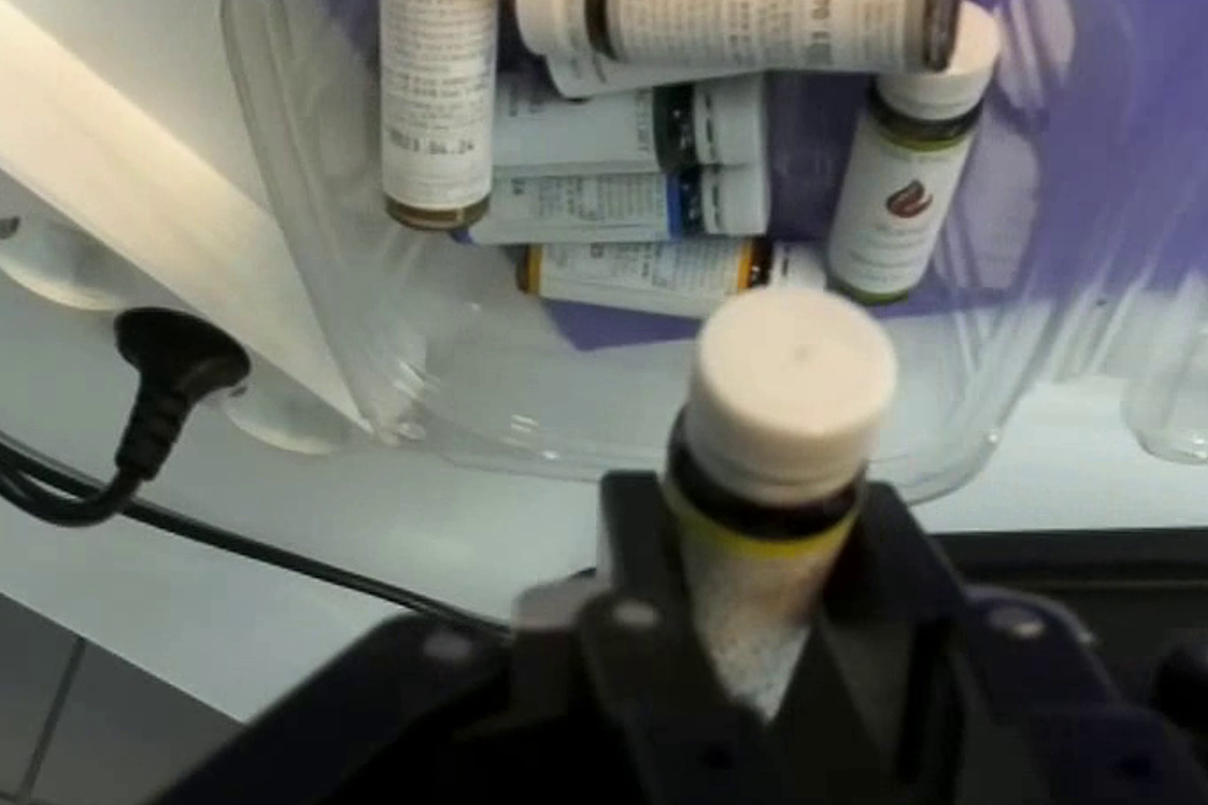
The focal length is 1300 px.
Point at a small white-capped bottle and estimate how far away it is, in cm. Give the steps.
Pixel: (673, 279)
Endpoints: (519, 284), (823, 273)
Size in the image = sqrt((823 - 519)^2 + (284 - 273)^2) = 304 px
Physical size ≈ 7.8 cm
Depth = focal length * physical size / size in the image = 1300 * 7.8 / 304 = 33.4 cm
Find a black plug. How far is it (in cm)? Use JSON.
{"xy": [192, 364], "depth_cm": 36.6}
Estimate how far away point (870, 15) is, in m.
0.22
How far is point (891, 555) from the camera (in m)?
0.15
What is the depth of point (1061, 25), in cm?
27.1
